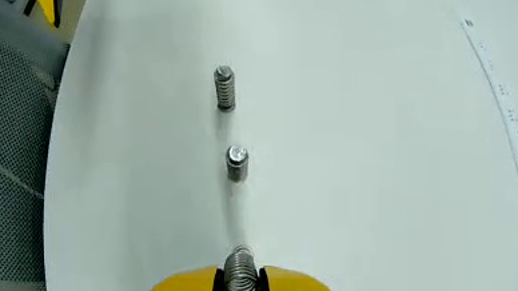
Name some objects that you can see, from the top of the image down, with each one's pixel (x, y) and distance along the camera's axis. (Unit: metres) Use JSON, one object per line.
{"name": "silver metal cylinder", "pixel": [224, 78], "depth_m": 0.211}
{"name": "silver metal cylinder", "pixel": [236, 156], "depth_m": 0.187}

